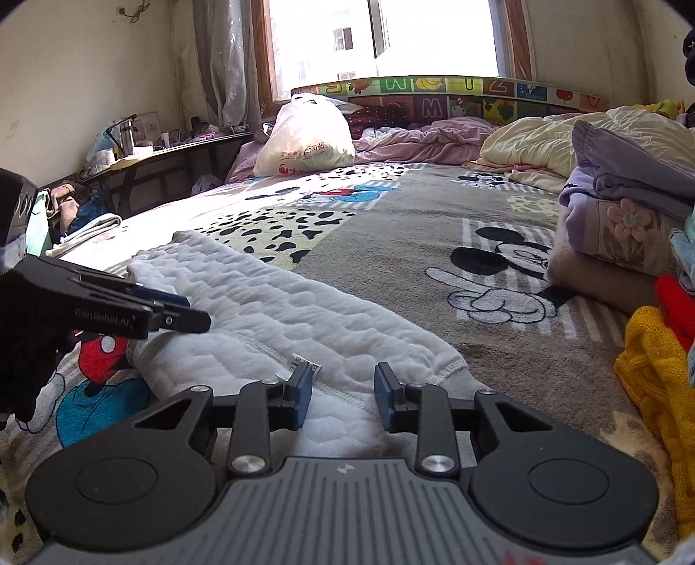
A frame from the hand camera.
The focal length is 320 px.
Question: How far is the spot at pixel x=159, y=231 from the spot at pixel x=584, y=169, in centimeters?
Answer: About 75.9 centimeters, straight-line.

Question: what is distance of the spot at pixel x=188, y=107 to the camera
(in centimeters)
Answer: It's roughly 183.8 centimeters from the lens.

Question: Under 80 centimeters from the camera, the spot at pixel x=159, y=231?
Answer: Yes

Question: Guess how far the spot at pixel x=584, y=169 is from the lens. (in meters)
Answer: Somewhere near 0.308 meters.

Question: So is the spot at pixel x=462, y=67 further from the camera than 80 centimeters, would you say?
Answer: Yes

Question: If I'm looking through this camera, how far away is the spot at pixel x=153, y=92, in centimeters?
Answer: 160.1 centimeters.

